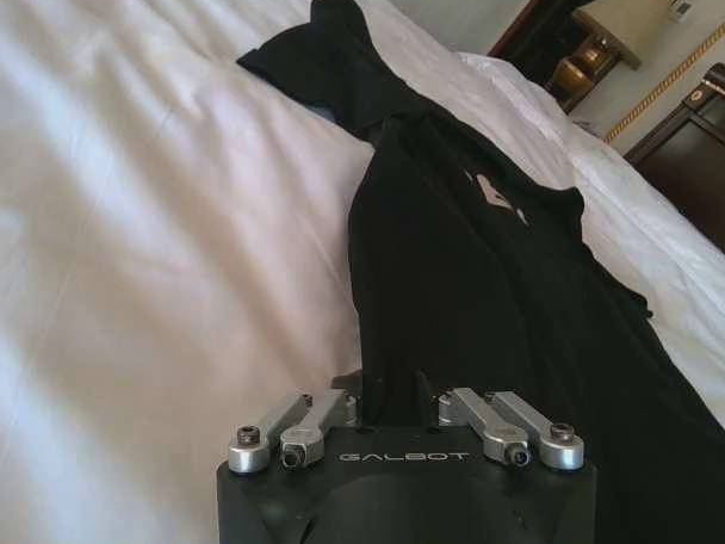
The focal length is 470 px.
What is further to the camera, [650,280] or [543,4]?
[543,4]

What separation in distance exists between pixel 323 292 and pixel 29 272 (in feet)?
0.398

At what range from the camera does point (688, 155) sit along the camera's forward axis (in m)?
2.021

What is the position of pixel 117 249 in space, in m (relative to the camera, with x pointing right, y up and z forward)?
(-0.094, 0.008, 0.181)

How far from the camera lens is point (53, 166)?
0.618 ft

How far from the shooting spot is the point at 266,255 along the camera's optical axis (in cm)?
22.8

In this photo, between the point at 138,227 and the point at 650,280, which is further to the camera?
the point at 650,280

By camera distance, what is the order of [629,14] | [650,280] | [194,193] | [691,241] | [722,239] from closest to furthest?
[194,193], [650,280], [691,241], [722,239], [629,14]

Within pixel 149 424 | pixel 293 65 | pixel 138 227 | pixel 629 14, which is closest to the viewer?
pixel 149 424

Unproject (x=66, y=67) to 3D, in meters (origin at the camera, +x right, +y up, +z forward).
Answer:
(-0.145, 0.100, 0.231)

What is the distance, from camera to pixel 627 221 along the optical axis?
3.228 ft

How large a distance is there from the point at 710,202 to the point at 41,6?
228.0 cm

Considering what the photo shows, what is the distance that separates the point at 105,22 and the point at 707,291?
3.497 feet

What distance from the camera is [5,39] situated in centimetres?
21.9

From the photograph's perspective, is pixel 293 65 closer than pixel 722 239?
Yes

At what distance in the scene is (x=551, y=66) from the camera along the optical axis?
343.5 centimetres

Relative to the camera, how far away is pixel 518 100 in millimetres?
1510

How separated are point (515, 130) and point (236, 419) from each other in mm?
909

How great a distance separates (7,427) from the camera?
122 mm

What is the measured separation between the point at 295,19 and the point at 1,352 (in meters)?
0.534

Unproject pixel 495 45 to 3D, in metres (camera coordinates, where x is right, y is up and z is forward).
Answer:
(0.995, 1.692, 3.523)

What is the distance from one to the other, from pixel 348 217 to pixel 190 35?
21.0 centimetres

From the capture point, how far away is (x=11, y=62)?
0.211 metres
